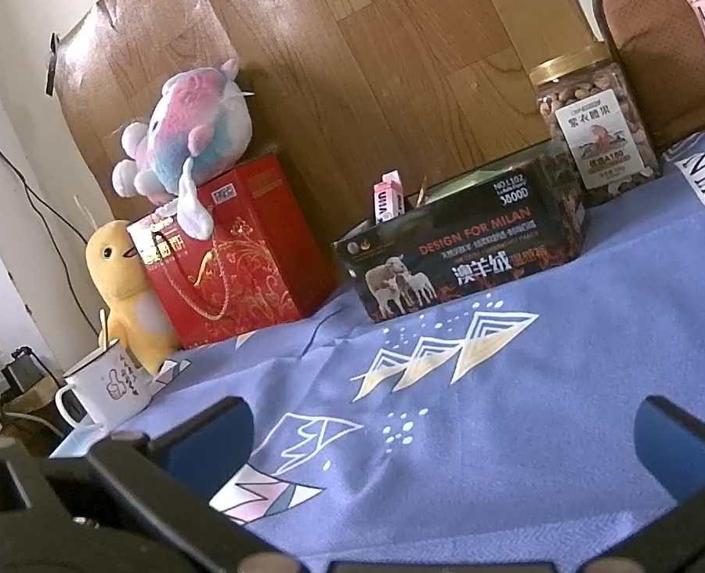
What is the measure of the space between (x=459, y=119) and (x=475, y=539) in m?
0.54

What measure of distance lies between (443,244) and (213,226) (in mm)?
299

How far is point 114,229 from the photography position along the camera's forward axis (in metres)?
0.77

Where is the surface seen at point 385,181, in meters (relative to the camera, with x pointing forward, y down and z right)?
(0.605, -0.110, 0.034)

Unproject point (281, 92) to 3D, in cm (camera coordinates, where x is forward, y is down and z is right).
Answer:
(72.0, -24.7, -9.6)

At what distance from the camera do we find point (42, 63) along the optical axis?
0.84 metres

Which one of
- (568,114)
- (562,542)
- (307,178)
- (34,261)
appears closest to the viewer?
(562,542)

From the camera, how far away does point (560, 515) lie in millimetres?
208

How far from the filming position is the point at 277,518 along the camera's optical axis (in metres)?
0.31

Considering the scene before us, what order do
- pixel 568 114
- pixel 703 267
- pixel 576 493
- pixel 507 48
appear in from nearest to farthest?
pixel 576 493
pixel 703 267
pixel 568 114
pixel 507 48

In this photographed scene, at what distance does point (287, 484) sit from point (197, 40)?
0.62 metres

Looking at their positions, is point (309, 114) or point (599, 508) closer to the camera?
point (599, 508)

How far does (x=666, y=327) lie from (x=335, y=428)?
212 millimetres

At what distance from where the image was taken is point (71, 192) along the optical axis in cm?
91.7

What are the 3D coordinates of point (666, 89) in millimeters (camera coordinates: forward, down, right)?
(545, -216, 339)

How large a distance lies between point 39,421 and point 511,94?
2.817ft

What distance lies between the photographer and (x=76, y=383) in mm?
632

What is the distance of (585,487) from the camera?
215 mm

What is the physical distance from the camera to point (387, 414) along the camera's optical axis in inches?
13.99

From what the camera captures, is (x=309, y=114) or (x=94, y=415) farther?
(x=309, y=114)

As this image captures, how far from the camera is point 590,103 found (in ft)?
1.67

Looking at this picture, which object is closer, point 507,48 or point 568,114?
point 568,114

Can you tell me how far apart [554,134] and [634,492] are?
16.95 inches
